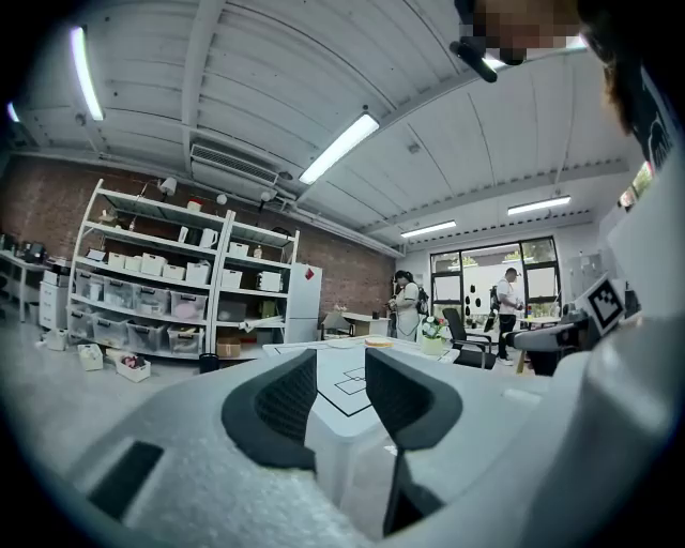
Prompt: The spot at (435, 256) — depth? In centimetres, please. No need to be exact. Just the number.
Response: 466

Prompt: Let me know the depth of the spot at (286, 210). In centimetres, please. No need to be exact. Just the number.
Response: 277

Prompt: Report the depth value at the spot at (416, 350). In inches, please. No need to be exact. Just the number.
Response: 29

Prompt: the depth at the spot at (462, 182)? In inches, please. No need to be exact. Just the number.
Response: 80

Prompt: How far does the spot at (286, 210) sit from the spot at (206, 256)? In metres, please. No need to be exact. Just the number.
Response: 1.57

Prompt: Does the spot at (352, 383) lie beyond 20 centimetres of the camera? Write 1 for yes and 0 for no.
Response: 1

